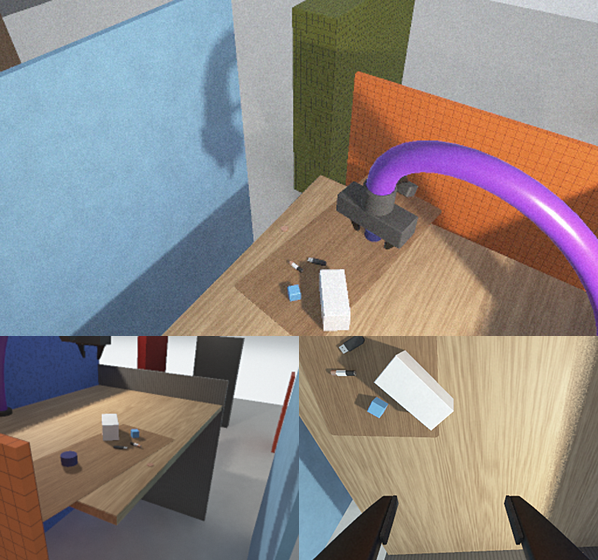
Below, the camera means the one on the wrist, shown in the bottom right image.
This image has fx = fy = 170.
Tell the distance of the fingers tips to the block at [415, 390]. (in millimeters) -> 225 millimeters
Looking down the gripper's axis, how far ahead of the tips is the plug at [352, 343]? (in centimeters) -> 27.3 centimeters
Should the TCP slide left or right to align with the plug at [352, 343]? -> left
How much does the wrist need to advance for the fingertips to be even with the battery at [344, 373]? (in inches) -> 10.6 inches
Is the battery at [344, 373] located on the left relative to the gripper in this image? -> yes
